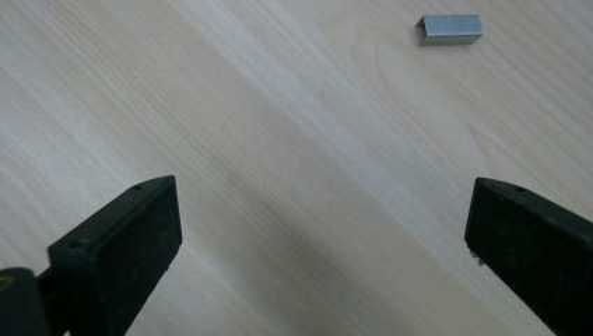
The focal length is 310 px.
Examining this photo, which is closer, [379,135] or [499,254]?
[499,254]

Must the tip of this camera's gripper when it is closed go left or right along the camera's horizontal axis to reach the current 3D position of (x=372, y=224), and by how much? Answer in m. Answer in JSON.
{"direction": "right", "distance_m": 0.030}

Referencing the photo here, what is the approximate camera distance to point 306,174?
0.502 ft

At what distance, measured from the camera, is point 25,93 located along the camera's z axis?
0.473ft

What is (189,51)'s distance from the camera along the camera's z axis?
0.513 ft

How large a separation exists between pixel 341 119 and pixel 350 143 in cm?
1.3

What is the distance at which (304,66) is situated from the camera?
0.533 ft

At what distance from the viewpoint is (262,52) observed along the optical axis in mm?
161

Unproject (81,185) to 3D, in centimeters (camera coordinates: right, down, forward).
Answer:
(-10.0, 0.8, 14.0)

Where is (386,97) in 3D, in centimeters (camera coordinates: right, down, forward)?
(4.9, -3.8, 16.5)

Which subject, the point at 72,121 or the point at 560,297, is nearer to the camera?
the point at 560,297

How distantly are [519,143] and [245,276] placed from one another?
0.165 m

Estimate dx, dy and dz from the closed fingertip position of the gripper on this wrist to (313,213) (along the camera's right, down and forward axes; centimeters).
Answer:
(0.0, 1.6, 3.8)

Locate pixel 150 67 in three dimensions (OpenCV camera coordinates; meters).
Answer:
(-0.074, -0.050, 0.153)

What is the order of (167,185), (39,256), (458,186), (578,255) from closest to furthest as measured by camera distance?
(578,255)
(167,185)
(39,256)
(458,186)

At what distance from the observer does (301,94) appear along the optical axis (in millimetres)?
160

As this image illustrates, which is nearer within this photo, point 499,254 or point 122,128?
point 499,254

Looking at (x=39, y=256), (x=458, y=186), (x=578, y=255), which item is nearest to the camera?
(x=578, y=255)

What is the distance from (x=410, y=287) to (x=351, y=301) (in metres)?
0.031

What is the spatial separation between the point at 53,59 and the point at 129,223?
0.438 feet

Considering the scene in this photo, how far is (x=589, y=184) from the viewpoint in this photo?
0.170m

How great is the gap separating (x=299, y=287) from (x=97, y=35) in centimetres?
16.1

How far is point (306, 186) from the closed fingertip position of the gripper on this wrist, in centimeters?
4.0

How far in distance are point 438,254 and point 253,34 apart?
14.9 centimetres

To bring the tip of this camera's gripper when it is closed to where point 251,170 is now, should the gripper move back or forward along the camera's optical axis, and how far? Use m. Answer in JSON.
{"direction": "forward", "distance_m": 0.038}

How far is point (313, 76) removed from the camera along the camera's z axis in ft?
0.532

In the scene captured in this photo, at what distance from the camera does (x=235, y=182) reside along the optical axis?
0.487 feet
